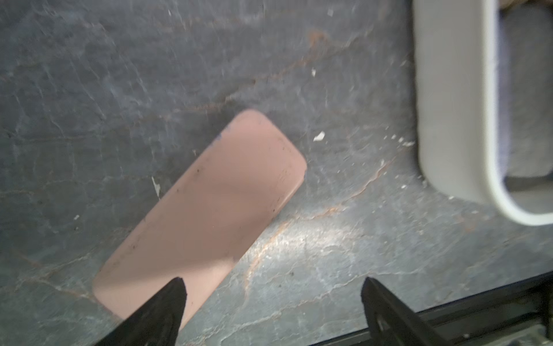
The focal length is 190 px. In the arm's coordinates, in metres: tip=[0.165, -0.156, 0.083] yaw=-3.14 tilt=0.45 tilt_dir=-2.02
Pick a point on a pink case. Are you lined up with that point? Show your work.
Pink case: at (203, 215)
Going straight down, the gripper lands at: (256, 229)
Gap right in the image ≈ -0.040 m
Gap up in the image ≈ 0.023 m
Image right, in the arm's axes = (cos(yaw), sin(yaw)) = (cos(-3.14), sin(-3.14)) = (-1.000, -0.002)
Image up, in the arm's axes = (-sin(yaw), cos(yaw)) = (0.002, -1.000)
Move = gap right × image right + gap up × image up = -0.040 × (-1.000, -0.002) + 0.023 × (0.002, -1.000) = (0.040, -0.023) m
Goal = tip + move = (0.165, -0.156) + (0.040, -0.023) = (0.205, -0.179) m
Distance to move = √(0.040² + (-0.023)²) = 0.046 m
Lined up (within 0.02 m)? 0.046 ≥ 0.02, so no
